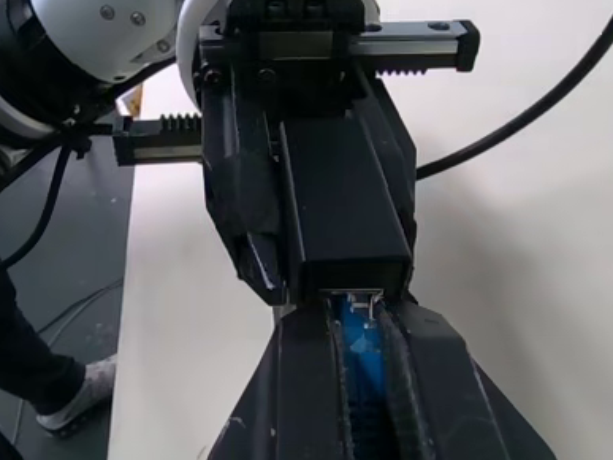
How far does the camera sit from pixel x=263, y=268 (centimeters)?
Answer: 11.2 cm
Guess how far pixel x=19, y=157 is from the lens. [centimeters]
Answer: 29.8 cm
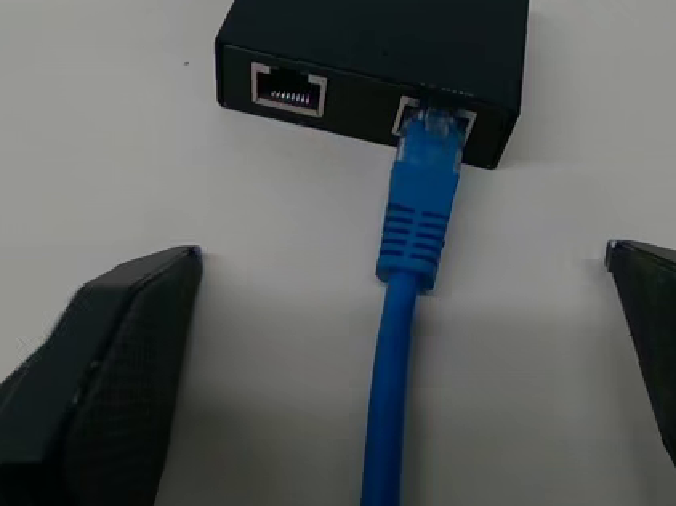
How far does the camera sit from the small black box at x=382, y=32 (centimeters)?
Answer: 11.4 cm
Guess how far pixel x=189, y=76 is from the lens. [centimeters]
Answer: 12.9 cm
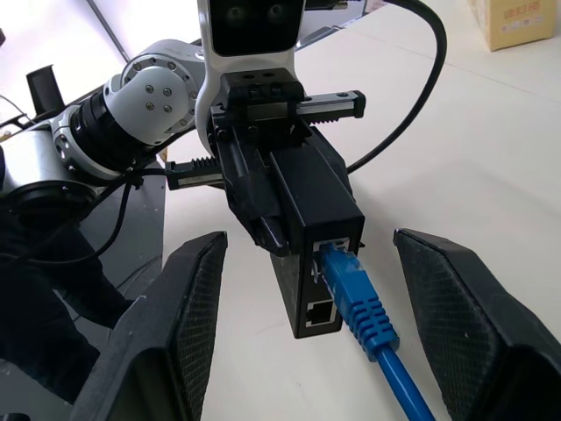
How far does the camera sit from the small black box at x=311, y=205 (centimeters)?
Answer: 11.2 cm
Guess how far pixel x=201, y=260 is from the lens. [centimeters]
Answer: 7.9 cm
